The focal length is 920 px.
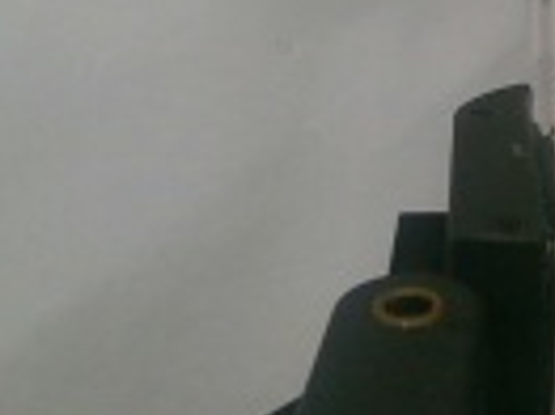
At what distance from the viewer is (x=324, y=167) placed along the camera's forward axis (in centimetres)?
18.2

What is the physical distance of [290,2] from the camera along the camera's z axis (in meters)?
0.205

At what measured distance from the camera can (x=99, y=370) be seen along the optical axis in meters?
0.159

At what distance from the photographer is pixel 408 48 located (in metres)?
0.200

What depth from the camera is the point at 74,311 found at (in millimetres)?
165

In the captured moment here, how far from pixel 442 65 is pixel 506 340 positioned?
0.421 feet

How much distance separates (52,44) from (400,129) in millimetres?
71

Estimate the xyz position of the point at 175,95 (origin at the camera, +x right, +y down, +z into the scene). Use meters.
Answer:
(-0.019, -0.022, 0.190)

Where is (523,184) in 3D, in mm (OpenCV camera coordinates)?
(23, -2, 84)

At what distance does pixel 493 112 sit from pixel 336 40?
0.104m

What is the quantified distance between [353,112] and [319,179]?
18 mm

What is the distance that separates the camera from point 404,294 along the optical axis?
0.249ft

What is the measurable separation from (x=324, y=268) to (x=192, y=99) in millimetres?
46

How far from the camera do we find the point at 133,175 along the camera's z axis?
180 millimetres

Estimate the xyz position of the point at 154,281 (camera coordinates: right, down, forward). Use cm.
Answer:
(-2.0, 1.3, 16.8)

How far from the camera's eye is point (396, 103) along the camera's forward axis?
0.191 m

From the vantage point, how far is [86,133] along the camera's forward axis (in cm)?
18.5

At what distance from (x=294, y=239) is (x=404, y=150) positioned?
30mm
